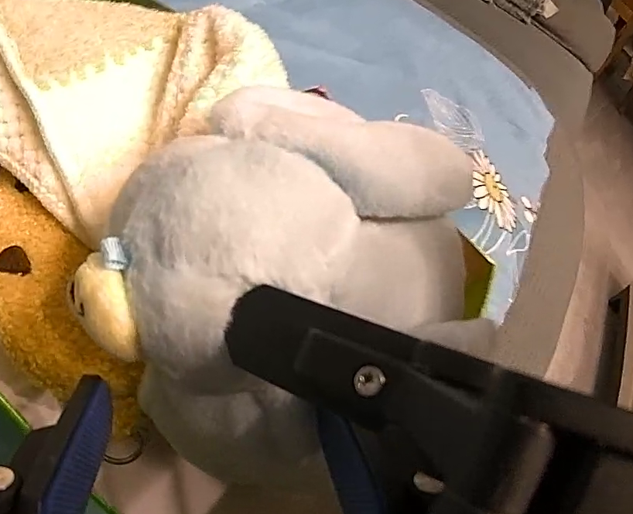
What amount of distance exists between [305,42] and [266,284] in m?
0.38

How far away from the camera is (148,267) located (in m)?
0.10

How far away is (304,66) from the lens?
38.3 centimetres

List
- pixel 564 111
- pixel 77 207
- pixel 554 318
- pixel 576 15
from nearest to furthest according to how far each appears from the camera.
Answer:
1. pixel 77 207
2. pixel 554 318
3. pixel 564 111
4. pixel 576 15

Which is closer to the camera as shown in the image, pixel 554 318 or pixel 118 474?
pixel 118 474

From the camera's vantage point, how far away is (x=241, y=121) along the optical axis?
0.12 meters

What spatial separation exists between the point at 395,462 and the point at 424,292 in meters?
0.04

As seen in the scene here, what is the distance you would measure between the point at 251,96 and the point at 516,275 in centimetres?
30.0

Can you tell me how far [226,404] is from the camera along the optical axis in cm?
10.7

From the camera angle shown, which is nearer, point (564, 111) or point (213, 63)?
point (213, 63)

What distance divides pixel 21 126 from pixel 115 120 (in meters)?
0.04

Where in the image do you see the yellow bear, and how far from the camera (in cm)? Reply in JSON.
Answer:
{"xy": [45, 304], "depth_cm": 13.8}

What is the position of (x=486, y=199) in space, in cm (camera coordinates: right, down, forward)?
(14.4, -4.8, 37.9)

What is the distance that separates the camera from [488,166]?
16.30 inches

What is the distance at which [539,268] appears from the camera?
0.43 meters

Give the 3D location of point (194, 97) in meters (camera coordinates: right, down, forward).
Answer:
(-0.040, -0.055, 0.152)

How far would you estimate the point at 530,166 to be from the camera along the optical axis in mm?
463

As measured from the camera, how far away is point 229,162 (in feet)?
0.35
